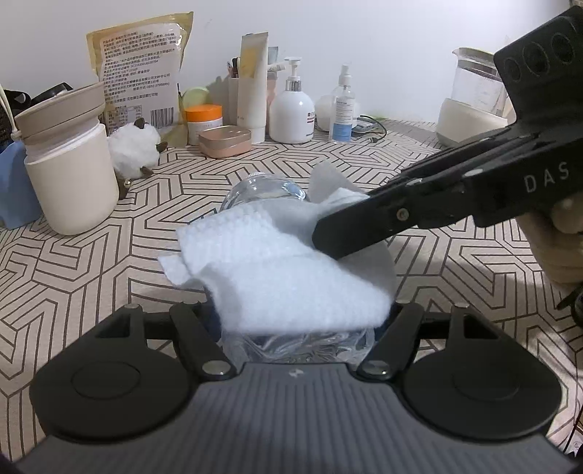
I'd like the distance from the camera to the white pump bottle seen at column 293, row 113.
Answer: 40.3 centimetres
At what distance from the camera does the pink case seen at column 226, row 140 appear?
Answer: 35.6 centimetres
Order the cream jar seen at column 69, row 175 and the fluffy white toy seen at column 135, row 149 by distance to the camera: which is closest?
Answer: the cream jar
For this photo, is the patterned tabletop seen at column 91, row 262 or the small spray bottle seen at column 342, row 108 closer to the camera?
Answer: the patterned tabletop
Is the orange-lidded tub seen at column 203, row 120 nearer to the camera than the spot at pixel column 524, row 204, or the other way round?
Answer: the spot at pixel column 524, row 204
